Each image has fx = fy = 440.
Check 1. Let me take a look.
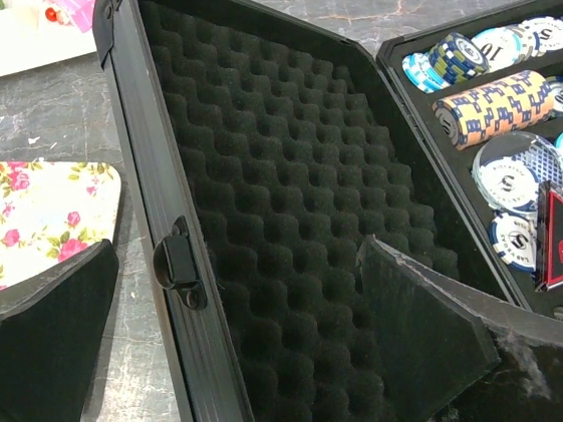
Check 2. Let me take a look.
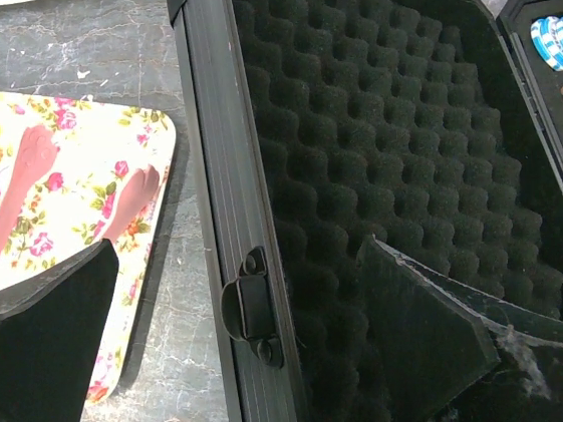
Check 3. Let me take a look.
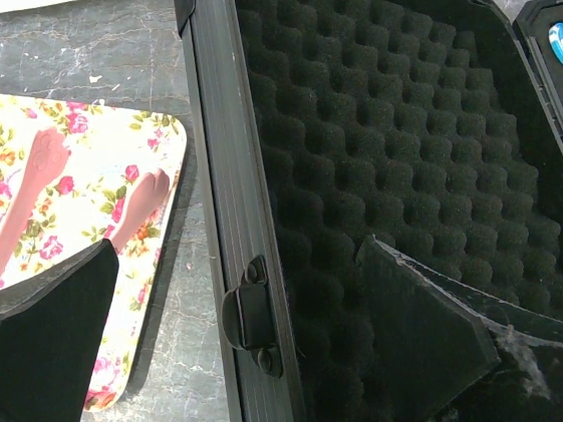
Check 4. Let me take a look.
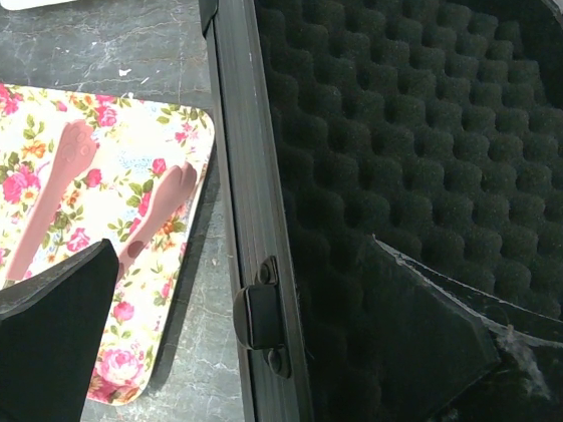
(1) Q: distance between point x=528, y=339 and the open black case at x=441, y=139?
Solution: 15.0 cm
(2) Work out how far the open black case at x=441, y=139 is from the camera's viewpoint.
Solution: 20.8 cm
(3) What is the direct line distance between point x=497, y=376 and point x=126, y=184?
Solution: 29.3 cm
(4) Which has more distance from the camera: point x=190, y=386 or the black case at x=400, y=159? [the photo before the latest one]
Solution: point x=190, y=386
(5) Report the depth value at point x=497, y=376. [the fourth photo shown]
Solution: 7.7 cm
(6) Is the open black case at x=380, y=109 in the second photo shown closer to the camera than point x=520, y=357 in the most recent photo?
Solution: no
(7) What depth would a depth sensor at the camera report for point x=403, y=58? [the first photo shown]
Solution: 34.7 cm
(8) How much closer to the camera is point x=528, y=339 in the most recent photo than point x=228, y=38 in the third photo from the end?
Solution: 6.2 cm
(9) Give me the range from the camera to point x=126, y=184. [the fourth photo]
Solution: 32.2 cm
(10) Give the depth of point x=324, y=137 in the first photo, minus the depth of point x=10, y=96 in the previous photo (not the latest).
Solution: -5.9 cm
